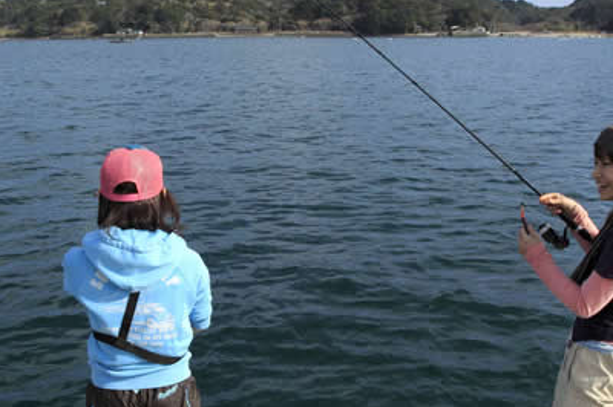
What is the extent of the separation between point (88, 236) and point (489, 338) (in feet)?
21.3

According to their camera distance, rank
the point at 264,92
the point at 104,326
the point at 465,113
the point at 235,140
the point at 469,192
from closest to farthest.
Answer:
the point at 104,326
the point at 469,192
the point at 235,140
the point at 465,113
the point at 264,92

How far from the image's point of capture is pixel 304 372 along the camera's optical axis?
7061 millimetres

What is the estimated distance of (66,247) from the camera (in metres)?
10.7

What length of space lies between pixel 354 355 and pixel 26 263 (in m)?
5.80

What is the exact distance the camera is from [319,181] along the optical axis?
15711mm

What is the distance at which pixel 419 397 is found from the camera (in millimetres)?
6745

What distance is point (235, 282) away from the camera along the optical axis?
945 cm

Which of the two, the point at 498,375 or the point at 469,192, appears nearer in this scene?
the point at 498,375

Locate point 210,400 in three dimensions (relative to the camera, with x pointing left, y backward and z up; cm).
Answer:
(104, -650, -213)

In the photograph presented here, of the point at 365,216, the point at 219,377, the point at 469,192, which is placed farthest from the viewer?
the point at 469,192

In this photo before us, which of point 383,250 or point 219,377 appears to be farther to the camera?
point 383,250

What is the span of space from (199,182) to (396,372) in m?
9.47

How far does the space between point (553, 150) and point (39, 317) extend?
54.5ft

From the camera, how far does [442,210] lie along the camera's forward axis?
1354 cm

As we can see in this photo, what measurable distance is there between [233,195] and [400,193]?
3.87m

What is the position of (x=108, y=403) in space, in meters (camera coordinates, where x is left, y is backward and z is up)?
(0.91, -2.69, -0.91)

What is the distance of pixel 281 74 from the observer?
154 ft

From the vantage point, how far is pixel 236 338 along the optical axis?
7.69m

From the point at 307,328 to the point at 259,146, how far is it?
1266 centimetres

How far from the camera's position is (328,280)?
951 cm

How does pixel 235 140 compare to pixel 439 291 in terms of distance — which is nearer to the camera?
pixel 439 291

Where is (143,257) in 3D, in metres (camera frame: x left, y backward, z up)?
(0.71, -2.62, -0.23)
